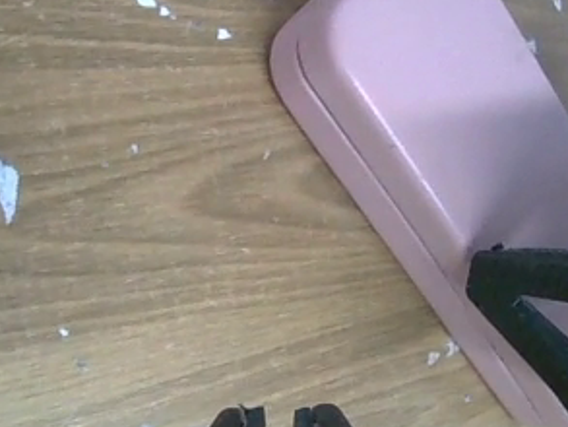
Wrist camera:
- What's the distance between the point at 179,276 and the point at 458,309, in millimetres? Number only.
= 88
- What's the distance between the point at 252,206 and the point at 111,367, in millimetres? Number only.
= 56
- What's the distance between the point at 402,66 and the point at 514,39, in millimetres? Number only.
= 48
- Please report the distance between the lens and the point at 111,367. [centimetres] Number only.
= 17.9
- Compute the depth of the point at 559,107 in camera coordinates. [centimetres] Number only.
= 23.6
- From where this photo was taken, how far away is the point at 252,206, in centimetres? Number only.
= 20.5
